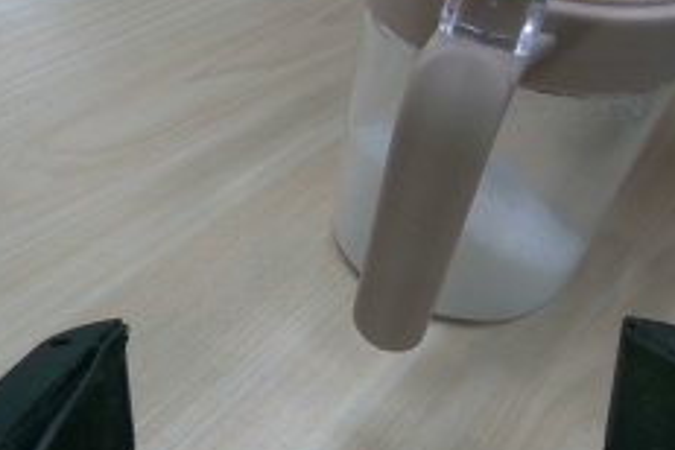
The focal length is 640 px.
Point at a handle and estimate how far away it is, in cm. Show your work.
Position in the image: (486, 45)
Opposite edges: (395, 125), (485, 159)
Span in pixels = sqrt((485 - 395)^2 + (159 - 125)^2) = 96 px
True span ≈ 1.7 cm
Distance from the camera = focal length * true span / span in pixels = 640 * 1.7 / 96 = 11.3 cm
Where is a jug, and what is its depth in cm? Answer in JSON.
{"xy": [524, 54], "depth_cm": 11.2}
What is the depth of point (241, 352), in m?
0.173
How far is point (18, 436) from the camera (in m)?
0.066
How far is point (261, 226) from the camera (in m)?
0.207
